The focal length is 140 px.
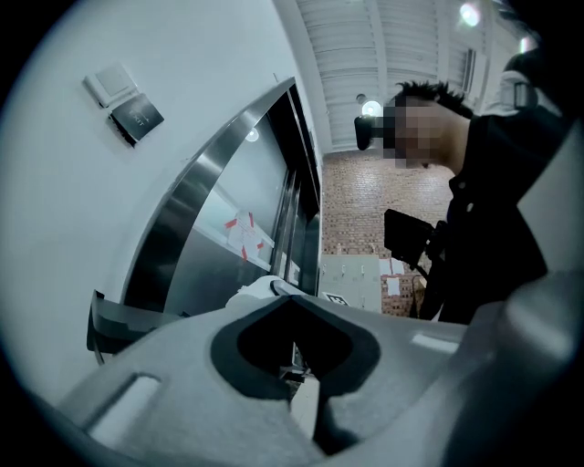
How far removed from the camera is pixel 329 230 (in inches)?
110.96

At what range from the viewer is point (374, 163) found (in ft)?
12.08

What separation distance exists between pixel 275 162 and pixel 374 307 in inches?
84.24

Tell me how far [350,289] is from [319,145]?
4585mm

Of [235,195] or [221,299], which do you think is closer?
[221,299]

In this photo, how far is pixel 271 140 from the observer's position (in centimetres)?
120.1

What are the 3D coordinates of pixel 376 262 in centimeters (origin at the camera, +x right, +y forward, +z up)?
(125.4, 188.5, -48.6)

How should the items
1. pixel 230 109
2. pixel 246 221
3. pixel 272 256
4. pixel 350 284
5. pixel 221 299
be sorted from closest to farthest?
pixel 230 109 < pixel 221 299 < pixel 246 221 < pixel 272 256 < pixel 350 284

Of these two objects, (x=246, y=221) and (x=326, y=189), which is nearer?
(x=246, y=221)

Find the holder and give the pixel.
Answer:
[110, 318]

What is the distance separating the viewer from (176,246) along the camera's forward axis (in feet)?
0.72

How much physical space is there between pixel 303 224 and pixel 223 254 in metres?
1.69

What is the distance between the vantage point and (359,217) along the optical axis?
9.158 feet

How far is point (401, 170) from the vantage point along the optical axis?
10.717 ft

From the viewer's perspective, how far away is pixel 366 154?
13.285 feet

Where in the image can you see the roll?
(258,291)

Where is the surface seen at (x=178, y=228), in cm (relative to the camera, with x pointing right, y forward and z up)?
(-23.0, 22.7, 0.4)

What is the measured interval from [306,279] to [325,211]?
1.77m

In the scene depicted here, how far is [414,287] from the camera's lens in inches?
68.09
